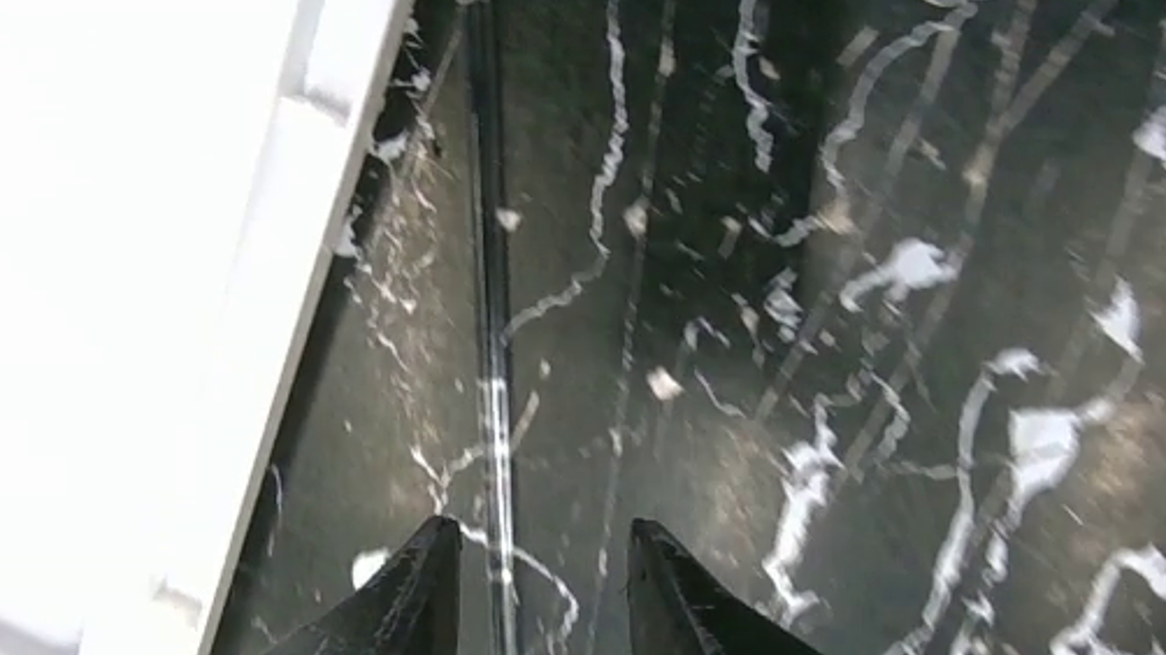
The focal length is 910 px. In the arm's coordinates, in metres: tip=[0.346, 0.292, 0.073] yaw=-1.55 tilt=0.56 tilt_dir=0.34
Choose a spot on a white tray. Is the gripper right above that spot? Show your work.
White tray: pixel (96, 84)
Where the gripper would land: (603, 427)
Error right in the image ≈ -0.107 m
Error up in the image ≈ 0.075 m
Image right, in the arm's axes = (cos(yaw), sin(yaw)) = (cos(-1.55), sin(-1.55)) = (0.021, -1.000)
Image up, in the arm's axes = (-sin(yaw), cos(yaw)) = (1.000, 0.021)
Move = error right × image right + error up × image up = -0.107 × (0.021, -1.000) + 0.075 × (1.000, 0.021) = (0.073, 0.109) m
Target = tip + move = (0.346, 0.292) + (0.073, 0.109) = (0.419, 0.401) m
Distance to move = √(0.073² + 0.109²) = 0.131 m
Lined up (within 0.02 m)? 0.131 ≥ 0.02, so no
